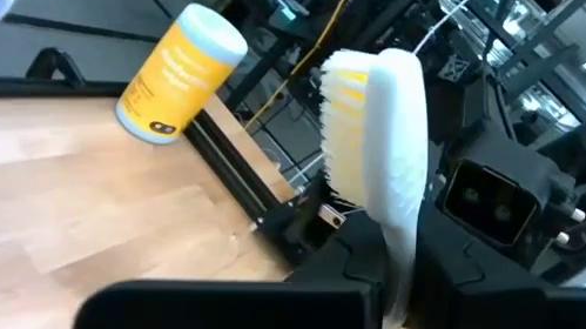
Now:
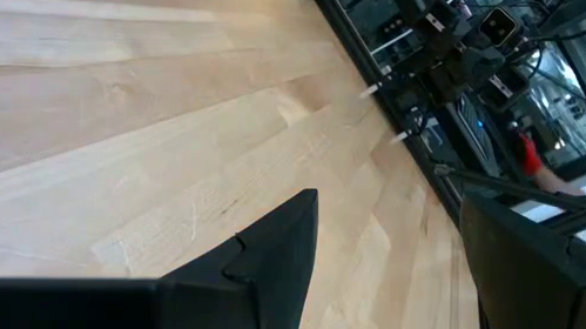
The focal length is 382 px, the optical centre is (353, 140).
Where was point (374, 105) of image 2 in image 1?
[256, 243]
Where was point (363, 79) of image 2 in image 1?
[246, 215]
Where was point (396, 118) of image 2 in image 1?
[286, 252]
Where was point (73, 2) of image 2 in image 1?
out of view
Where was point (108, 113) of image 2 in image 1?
out of view
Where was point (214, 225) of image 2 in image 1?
out of view
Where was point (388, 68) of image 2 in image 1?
[300, 191]
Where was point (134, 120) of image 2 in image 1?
out of view
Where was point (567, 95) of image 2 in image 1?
out of view
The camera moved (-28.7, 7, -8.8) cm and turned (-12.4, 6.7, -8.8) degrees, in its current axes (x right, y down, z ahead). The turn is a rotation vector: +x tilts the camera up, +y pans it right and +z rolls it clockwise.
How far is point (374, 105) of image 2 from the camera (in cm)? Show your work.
Match in image 1: (256, 243)
Lens distortion: small
With the camera's turn undone = (256, 243) rotated by (12.4, -6.7, 8.8) degrees = (202, 141)
Shift in x = 202 − 374 = -172 px
Pixels from centre = 202 − 353 = -151 px
Depth = (focal length × move right − pixels from centre × move ahead) / shift = (382 × (-28.7) − (-151) × (-8.8)) / (-172) = (-10963.4 − 1328.8) / (-172) = -12292.2 / (-172) = 71.5 cm
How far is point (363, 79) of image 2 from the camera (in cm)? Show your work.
Match in image 1: (246, 215)
Lens distortion: small
With the camera's turn undone = (246, 215) rotated by (12.4, -6.7, 8.8) degrees = (194, 112)
Shift in x = 194 − 363 = -169 px
Pixels from centre = 194 − 353 = -159 px
Depth = (focal length × move right − pixels from centre × move ahead) / shift = (382 × (-28.7) − (-159) × (-8.8)) / (-169) = (-10963.4 − 1399.2) / (-169) = -12362.6 / (-169) = 73.2 cm
